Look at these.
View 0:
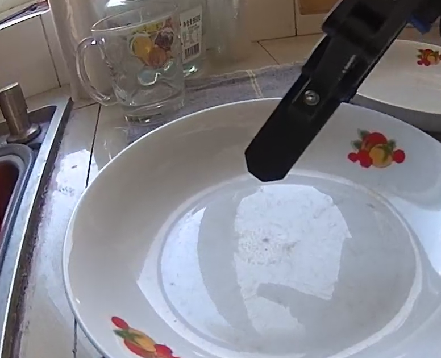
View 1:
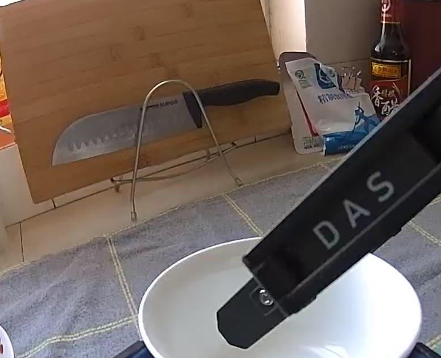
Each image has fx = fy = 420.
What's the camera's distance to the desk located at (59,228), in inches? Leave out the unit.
20.0
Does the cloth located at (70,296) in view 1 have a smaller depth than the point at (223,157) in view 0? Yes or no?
no
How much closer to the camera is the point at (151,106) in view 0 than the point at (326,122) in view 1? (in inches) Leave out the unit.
9.1
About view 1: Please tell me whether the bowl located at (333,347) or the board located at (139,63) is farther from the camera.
board
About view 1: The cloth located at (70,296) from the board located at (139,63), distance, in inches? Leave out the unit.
11.1
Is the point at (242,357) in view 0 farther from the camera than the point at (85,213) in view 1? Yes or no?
no
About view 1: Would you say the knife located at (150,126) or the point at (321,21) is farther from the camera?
point at (321,21)
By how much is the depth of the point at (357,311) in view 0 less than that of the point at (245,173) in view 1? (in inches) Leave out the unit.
16.7
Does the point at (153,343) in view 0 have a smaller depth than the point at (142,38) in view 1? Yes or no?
yes
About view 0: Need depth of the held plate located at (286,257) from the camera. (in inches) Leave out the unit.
6.7
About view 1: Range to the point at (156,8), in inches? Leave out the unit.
20.1
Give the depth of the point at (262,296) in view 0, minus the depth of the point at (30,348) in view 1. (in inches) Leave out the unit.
-6.4
